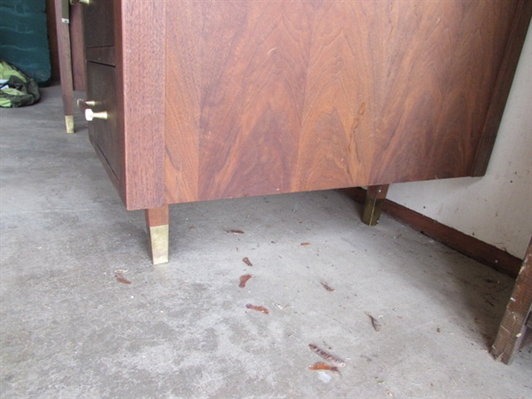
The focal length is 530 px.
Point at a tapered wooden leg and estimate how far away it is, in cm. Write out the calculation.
Position in the image: (158, 232)
Edge pixels: (157, 207), (160, 263)
Apparent size = √((160 - 157)² + (263 - 207)²) = 56 px
True size ≈ 12.9 cm
Depth = focal length · true size / apparent size = 530 · 12.9 / 56 = 122.1 cm
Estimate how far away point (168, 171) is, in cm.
108.0
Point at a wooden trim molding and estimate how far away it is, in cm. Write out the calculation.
Position in the image: (448, 235)
Edge pixels: (343, 189), (519, 269)
Apparent size = √((519 - 343)² + (269 - 189)²) = 193 px
True size ≈ 55.0 cm
Depth = focal length · true size / apparent size = 530 · 55.0 / 193 = 151.0 cm
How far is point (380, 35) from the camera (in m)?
1.165
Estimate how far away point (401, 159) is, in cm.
130.8
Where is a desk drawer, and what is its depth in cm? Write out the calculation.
Position in the image: (109, 125)
Edge pixels: (97, 64), (115, 183)
Apparent size = √((115 - 97)² + (183 - 64)²) = 120 px
True size ≈ 27.0 cm
Depth = focal length · true size / apparent size = 530 · 27.0 / 120 = 119.2 cm
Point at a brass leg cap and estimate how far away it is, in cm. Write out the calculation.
Position in the image: (160, 244)
Edge pixels: (159, 226), (160, 263)
Apparent size = √((160 - 159)² + (263 - 226)²) = 37 px
True size ≈ 8.7 cm
Depth = focal length · true size / apparent size = 530 · 8.7 / 37 = 124.6 cm
